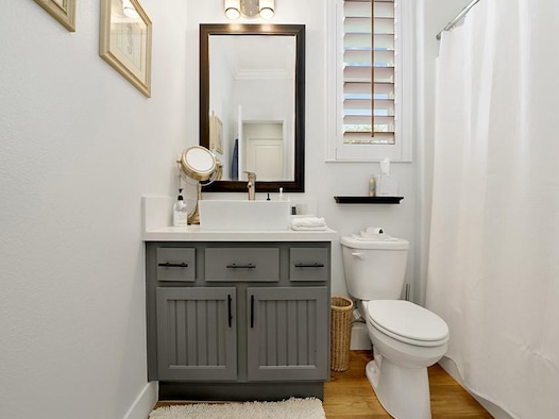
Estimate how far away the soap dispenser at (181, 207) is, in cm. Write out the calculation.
Edges: (180, 187), (180, 226)
Physical size: about 21.2 cm
Size in pixels = 226 - 187 = 39 px
Focal length: about 280 px
Depth = focal length * physical size / size in pixels = 280 * 21.2 / 39 = 152.2 cm
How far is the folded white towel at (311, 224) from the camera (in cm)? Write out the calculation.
Edges: (290, 223), (326, 223)
Physical size: about 18.1 cm
Size in pixels = 326 - 290 = 36 px
Depth = focal length * physical size / size in pixels = 280 * 18.1 / 36 = 140.8 cm
